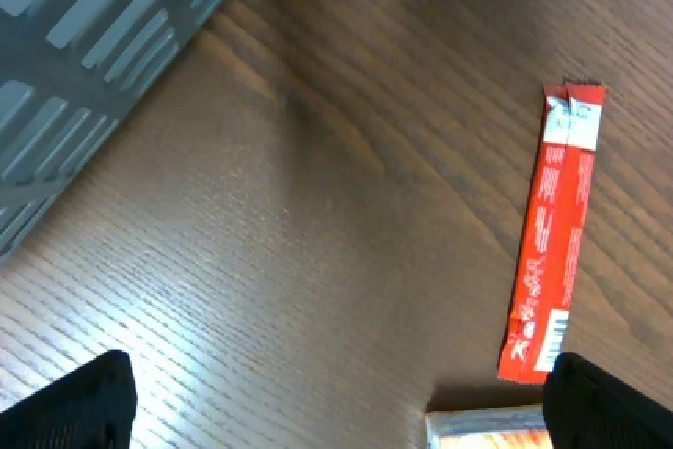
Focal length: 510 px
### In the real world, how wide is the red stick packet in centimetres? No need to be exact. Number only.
3

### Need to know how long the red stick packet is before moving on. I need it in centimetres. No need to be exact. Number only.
16

